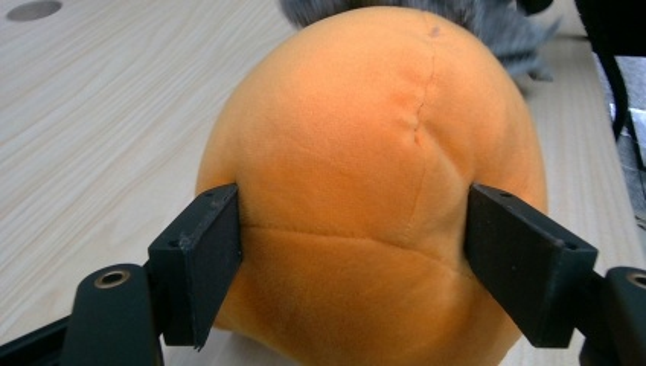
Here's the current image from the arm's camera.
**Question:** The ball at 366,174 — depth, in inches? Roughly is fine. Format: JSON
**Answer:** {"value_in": 3}

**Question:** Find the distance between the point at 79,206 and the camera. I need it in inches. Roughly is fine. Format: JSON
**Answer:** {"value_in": 7}

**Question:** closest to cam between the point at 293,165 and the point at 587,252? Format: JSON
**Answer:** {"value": "point at 587,252"}

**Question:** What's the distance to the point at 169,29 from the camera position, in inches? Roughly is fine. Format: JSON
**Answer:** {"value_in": 12}

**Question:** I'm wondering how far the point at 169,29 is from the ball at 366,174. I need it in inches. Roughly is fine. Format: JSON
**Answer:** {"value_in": 12}

